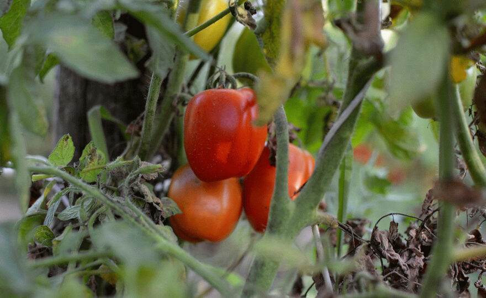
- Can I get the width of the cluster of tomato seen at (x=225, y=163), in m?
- 0.119 m
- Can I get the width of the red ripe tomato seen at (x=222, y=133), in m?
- 0.059 m
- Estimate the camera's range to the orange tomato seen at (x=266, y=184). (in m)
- 0.464 m
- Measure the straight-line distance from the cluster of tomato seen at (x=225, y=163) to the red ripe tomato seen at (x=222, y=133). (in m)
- 0.023 m
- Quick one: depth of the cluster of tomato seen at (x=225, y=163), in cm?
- 41.9 cm
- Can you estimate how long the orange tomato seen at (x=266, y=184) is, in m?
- 0.070 m
